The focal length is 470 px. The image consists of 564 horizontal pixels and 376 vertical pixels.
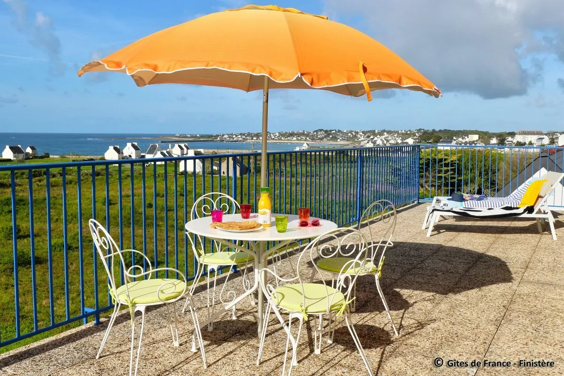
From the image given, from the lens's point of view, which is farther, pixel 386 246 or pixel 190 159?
pixel 190 159

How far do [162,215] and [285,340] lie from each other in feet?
52.8

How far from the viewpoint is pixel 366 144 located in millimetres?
11344

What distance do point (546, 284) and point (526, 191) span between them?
2.36 meters

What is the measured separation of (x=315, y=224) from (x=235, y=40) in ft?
4.53

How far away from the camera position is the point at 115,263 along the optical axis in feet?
26.4

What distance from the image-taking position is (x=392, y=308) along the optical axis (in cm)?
393

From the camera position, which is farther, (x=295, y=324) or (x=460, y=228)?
(x=460, y=228)

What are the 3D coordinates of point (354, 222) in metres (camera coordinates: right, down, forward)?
(1.19, 0.56, 7.75)

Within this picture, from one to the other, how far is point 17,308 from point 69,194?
93.4ft

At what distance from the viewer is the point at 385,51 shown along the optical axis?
336 centimetres

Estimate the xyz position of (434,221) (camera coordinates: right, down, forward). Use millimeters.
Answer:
(2200, 478, 6844)

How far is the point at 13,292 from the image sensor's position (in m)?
8.80

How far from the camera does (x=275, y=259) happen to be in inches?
215

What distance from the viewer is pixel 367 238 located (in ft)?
21.3

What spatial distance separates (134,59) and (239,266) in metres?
2.85

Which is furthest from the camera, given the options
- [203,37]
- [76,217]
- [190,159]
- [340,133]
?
[340,133]

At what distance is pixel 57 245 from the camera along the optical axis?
498 inches

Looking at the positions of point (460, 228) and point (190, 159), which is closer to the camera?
point (190, 159)

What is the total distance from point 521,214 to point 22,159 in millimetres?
87271

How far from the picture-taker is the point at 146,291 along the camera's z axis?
113 inches

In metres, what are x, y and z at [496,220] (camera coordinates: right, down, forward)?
(3.76, 0.56, 8.31)

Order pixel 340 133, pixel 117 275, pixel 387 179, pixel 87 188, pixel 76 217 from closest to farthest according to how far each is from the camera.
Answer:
1. pixel 117 275
2. pixel 387 179
3. pixel 76 217
4. pixel 340 133
5. pixel 87 188
